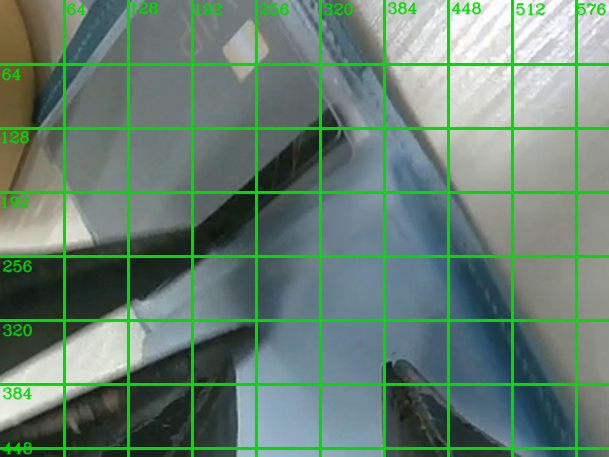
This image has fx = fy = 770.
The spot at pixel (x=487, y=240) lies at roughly 150 mm from the camera.
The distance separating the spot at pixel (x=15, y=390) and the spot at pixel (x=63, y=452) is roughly 152 mm.
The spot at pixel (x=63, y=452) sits 132 mm from the camera.
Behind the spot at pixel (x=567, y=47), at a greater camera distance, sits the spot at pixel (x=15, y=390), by 136 mm.
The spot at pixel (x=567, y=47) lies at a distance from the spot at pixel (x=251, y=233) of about 80 mm.
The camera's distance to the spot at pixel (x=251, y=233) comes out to 178 mm.
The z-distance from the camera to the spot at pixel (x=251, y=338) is 180 mm.
